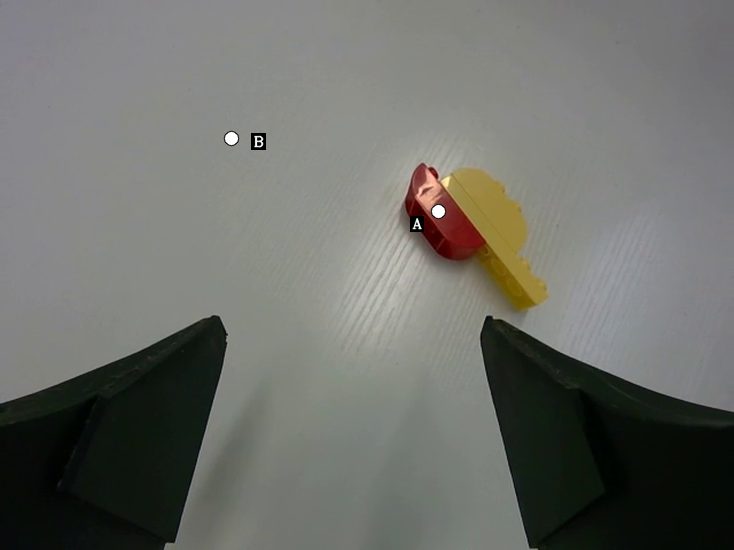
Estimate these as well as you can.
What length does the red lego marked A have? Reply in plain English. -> It's 6.2 centimetres long.
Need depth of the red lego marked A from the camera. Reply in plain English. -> I'd say 27.1 centimetres.
